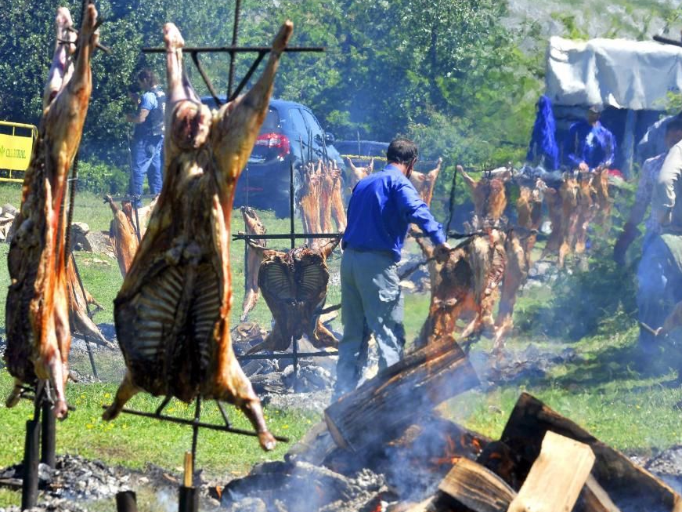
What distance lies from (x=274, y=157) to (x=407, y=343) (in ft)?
55.0

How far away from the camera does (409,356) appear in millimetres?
12630

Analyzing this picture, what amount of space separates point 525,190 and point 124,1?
1634cm

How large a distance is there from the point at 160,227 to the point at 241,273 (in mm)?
20994

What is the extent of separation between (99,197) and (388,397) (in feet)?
97.0

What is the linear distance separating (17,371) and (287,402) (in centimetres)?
752

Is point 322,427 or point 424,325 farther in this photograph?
point 424,325

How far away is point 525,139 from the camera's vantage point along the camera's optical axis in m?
48.5

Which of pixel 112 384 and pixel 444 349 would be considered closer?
pixel 444 349

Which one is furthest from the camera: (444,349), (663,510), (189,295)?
(444,349)

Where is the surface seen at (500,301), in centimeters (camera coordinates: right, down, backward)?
(172, 49, -2254)

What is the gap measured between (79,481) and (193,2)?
124 ft

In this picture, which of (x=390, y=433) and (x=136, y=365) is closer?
(x=136, y=365)

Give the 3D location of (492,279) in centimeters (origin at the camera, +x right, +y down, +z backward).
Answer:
(146, 23, -2016)

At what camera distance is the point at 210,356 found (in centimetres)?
853

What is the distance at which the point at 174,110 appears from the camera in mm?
8755

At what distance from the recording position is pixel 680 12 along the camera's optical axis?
3171cm

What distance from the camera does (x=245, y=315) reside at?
23.3m

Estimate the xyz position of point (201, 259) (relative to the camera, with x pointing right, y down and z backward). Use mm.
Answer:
(-566, 16, -8488)

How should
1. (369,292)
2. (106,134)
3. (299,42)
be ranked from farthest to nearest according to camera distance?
(299,42) → (106,134) → (369,292)

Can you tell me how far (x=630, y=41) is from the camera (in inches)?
1719

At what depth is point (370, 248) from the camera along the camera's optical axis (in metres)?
16.1

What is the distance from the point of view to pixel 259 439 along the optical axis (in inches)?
348
